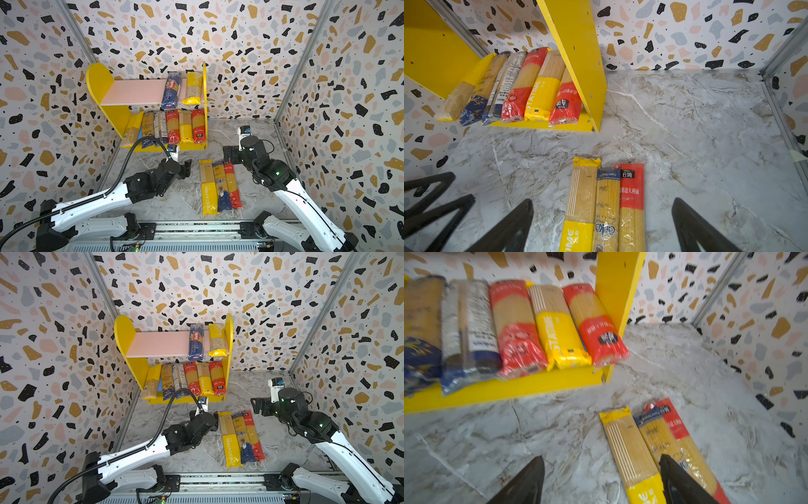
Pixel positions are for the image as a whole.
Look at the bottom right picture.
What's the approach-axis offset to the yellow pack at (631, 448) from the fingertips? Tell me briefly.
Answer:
0.16 metres from the fingertips.
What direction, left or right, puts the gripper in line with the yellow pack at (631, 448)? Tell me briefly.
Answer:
Should be right.
